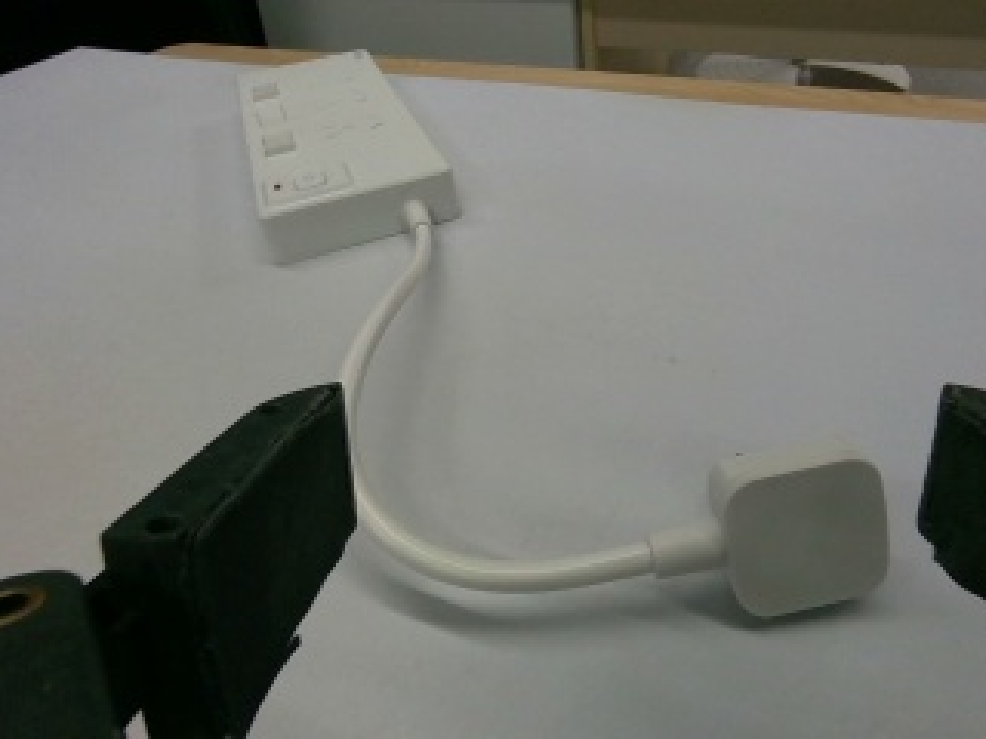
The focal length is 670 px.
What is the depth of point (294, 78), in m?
0.413
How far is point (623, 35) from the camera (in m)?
1.447
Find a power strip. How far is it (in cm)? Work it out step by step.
Position in the image: (340, 146)
Edges: (250, 172), (421, 129)
Apparent size = sqrt((421 - 250)^2 + (172 - 129)^2) = 176 px
Physical size ≈ 8.3 cm
Distance = focal length * physical size / apparent size = 670 * 8.3 / 176 = 31.6 cm
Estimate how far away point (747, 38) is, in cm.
136.4
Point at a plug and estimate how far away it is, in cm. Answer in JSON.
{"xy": [802, 521], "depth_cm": 14.7}
